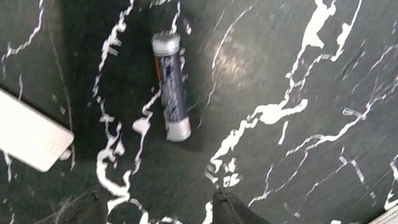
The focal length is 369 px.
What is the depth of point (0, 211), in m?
0.18
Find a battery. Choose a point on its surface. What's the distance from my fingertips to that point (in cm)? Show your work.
Where the fingertips would meet: at (156, 195), depth ~ 14.9 cm
Battery: at (170, 85), depth ~ 13.7 cm
Forward = object depth - fingertip depth = 13.7 - 14.9 = -1.2 cm
Right of the fingertips ~ 0.6 cm
Down from the fingertips ~ -4.2 cm
Distance = sqrt(forward**2 + right**2 + down**2) = sqrt((-1.2)**2 + 0.6**2 + (-4.2)**2) = 4.4 cm
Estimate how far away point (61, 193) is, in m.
0.18
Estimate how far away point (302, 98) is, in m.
0.16
